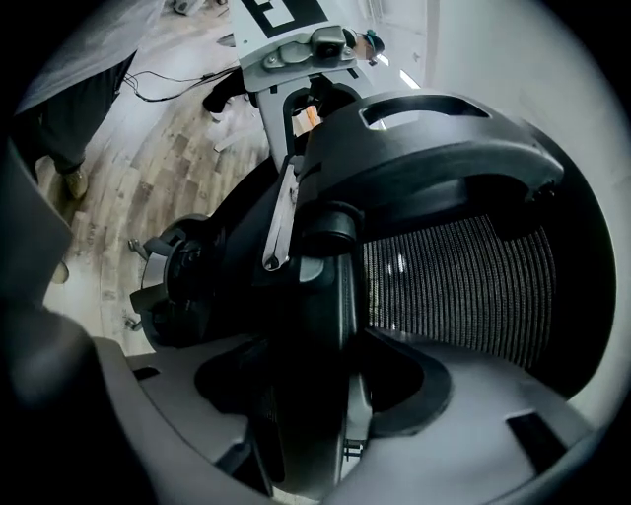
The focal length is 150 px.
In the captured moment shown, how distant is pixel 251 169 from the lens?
6.012 feet

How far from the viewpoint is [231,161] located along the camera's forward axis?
4.814 ft

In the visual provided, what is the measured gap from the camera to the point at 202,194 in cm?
113.0

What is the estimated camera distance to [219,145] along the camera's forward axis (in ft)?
4.004

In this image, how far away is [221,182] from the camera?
133.6cm

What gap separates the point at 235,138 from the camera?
1.182 metres

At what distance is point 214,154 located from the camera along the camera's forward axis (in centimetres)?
123.1

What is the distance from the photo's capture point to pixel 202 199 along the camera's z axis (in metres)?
1.128

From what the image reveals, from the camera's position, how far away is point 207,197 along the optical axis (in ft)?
3.870
